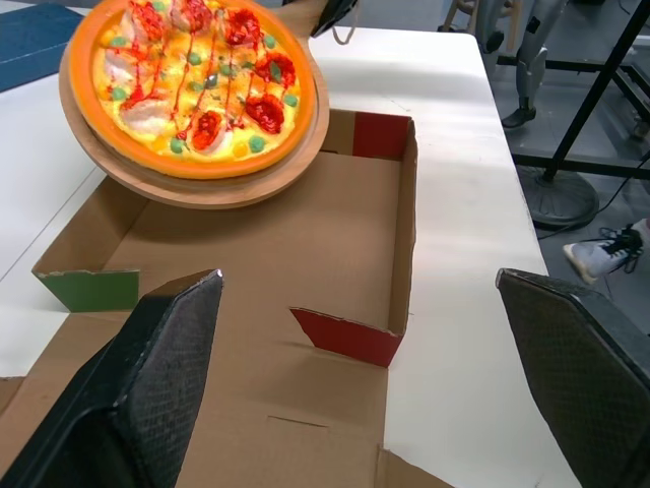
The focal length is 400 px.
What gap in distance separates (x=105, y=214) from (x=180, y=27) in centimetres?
14.5

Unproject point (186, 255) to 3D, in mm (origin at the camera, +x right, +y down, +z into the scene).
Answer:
(-101, 9, 287)

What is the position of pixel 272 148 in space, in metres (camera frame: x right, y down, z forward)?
(-0.038, -0.067, 0.283)

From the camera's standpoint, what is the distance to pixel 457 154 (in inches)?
15.20

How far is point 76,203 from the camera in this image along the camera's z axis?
12.91 inches

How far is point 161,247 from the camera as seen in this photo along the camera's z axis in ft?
0.962

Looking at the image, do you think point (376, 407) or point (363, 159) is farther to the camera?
point (363, 159)

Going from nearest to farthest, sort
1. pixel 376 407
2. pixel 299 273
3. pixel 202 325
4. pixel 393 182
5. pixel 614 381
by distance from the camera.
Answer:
pixel 614 381 → pixel 202 325 → pixel 376 407 → pixel 299 273 → pixel 393 182

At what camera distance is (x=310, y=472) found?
192 millimetres

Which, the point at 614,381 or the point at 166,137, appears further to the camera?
the point at 166,137

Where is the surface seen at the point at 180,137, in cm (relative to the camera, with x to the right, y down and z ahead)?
(-9.8, -7.1, 26.8)

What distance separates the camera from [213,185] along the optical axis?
0.273 meters

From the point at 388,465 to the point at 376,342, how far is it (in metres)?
0.060

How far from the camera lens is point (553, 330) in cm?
7.7

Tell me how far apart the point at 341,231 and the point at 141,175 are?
0.145 meters

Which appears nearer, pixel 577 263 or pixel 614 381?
pixel 614 381

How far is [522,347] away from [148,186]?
0.239 meters

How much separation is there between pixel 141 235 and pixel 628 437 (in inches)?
12.11

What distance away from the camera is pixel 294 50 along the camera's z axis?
1.016 feet

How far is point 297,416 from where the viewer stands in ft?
0.689

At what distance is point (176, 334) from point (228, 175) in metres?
0.211

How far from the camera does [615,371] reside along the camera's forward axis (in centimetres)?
6.1

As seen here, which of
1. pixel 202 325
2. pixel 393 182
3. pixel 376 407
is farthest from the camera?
pixel 393 182
